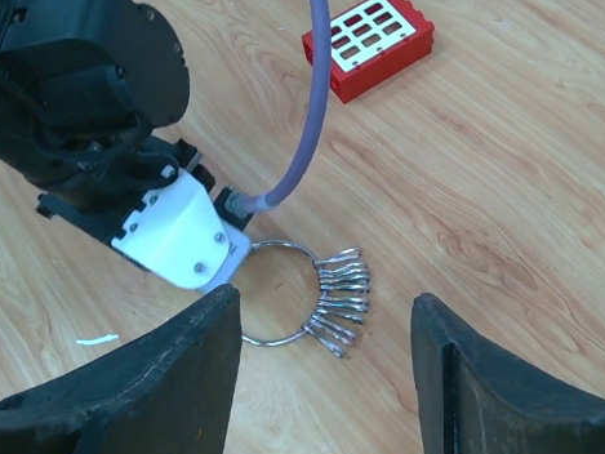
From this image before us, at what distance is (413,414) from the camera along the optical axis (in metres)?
0.374

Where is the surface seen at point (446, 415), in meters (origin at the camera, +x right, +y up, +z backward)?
(0.024, -0.031, -0.089)

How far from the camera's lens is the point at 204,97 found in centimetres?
51.8

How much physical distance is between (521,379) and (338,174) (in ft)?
1.265

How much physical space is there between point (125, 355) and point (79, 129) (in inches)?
7.74

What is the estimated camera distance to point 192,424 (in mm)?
103

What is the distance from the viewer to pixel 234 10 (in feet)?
1.824

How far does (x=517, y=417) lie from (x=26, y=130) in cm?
27.4

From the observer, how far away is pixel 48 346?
441mm

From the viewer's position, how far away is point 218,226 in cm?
31.8

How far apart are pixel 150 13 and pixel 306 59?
0.918 feet

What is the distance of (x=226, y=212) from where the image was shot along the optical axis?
1.066 feet

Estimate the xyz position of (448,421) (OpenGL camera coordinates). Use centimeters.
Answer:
(2.4, -3.1, -8.7)

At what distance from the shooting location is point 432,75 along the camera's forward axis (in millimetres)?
487

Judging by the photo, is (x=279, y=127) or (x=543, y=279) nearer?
(x=543, y=279)

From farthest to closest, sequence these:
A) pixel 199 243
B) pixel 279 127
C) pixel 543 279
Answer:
pixel 279 127 > pixel 543 279 > pixel 199 243

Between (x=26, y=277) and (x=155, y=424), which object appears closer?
(x=155, y=424)

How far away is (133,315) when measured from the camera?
44.0 cm

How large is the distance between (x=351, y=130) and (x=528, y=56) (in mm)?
173

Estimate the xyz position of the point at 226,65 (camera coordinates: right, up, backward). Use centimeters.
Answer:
(-7.0, 15.2, -52.9)

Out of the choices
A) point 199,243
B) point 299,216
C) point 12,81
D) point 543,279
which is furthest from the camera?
point 299,216

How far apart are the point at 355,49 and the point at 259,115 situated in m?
0.101

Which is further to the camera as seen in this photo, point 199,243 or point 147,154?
point 147,154
